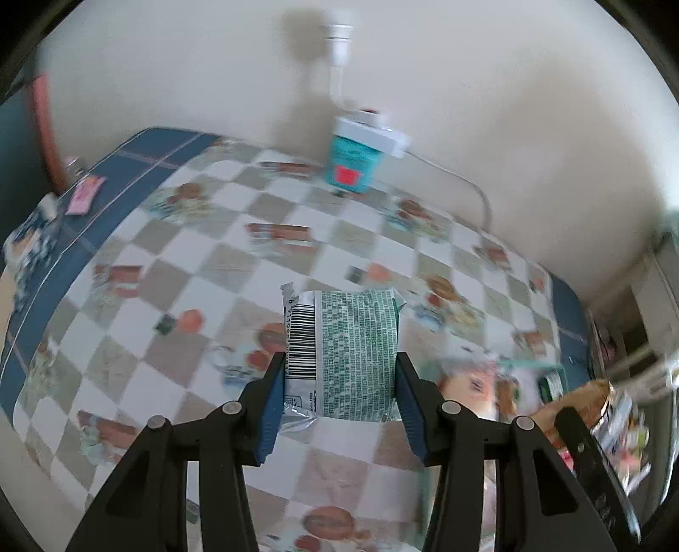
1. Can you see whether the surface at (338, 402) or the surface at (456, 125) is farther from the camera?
The surface at (456, 125) is deeper.
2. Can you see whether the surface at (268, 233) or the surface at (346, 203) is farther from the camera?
The surface at (346, 203) is deeper.
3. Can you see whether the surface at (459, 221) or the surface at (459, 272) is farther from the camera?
The surface at (459, 221) is deeper.
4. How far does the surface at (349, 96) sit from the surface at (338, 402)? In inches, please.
That's roughly 18.0 inches.
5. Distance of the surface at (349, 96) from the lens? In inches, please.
Looks like 14.0 inches.
